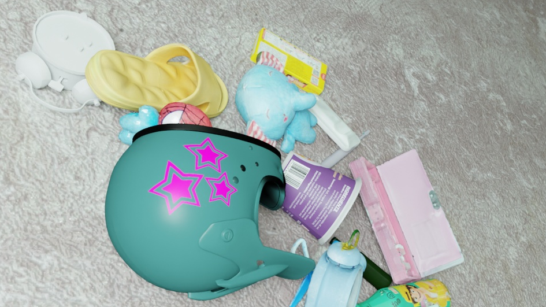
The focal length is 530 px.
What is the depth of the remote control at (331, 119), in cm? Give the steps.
Edge pixels: (314, 95), (359, 142)
Actual size parallel to the image plane ≈ 12.3 cm
Size in pixels = √((359 - 314)² + (142 - 95)²) = 65 px
Distance = focal length × actual size / size in pixels = 530 × 12.3 / 65 = 100.3 cm
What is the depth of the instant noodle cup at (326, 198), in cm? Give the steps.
Edge pixels: (282, 164), (357, 195)
Actual size parallel to the image plane ≈ 13.1 cm
Size in pixels = √((357 - 282)² + (195 - 164)²) = 81 px
Distance = focal length × actual size / size in pixels = 530 × 13.1 / 81 = 85.7 cm
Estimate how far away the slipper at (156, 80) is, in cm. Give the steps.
Edge pixels: (84, 72), (224, 84)
Actual size parallel to the image plane ≈ 20.8 cm
Size in pixels = √((224 - 84)² + (84 - 72)²) = 141 px
Distance = focal length × actual size / size in pixels = 530 × 20.8 / 141 = 78.2 cm
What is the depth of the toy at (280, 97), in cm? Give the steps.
Edge pixels: (242, 76), (313, 142)
Actual size parallel to the image plane ≈ 16.6 cm
Size in pixels = √((313 - 242)² + (142 - 76)²) = 97 px
Distance = focal length × actual size / size in pixels = 530 × 16.6 / 97 = 90.7 cm
